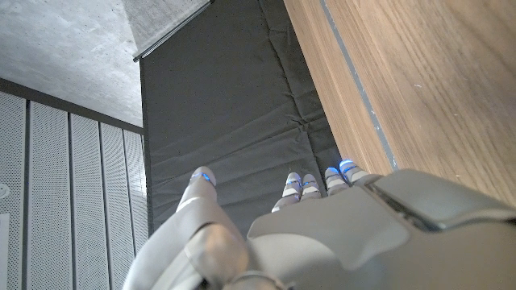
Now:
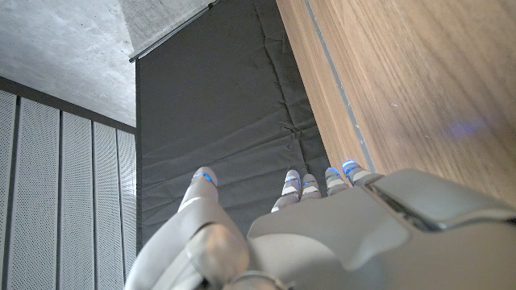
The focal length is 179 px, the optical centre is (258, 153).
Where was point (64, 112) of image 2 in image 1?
[72, 114]
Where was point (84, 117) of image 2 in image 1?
[91, 118]
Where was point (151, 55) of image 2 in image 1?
[155, 53]
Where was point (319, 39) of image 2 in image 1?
[330, 26]
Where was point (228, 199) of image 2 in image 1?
[238, 193]
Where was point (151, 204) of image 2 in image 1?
[161, 200]
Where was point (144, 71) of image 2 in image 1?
[148, 70]
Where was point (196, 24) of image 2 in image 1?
[198, 20]
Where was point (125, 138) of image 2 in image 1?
[132, 137]
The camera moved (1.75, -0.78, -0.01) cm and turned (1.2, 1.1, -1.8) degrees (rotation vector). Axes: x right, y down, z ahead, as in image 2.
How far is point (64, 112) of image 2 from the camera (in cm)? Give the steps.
Match in image 1: (72, 114)
Lens distortion: small
With the camera's turn undone = (72, 114) rotated by (-1.2, -1.1, 1.8) degrees = (67, 111)
Parallax in x = 67 - 64 = 3 px, too small to triangulate
Estimated depth ≈ 128.7 cm
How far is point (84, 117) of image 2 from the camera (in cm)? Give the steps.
Match in image 1: (91, 118)
Lens distortion: small
With the camera's turn undone = (91, 118) rotated by (-1.2, -1.1, 1.8) degrees = (86, 116)
Parallax in x = 86 - 84 = 2 px, too small to triangulate
Estimated depth ≈ 140.2 cm
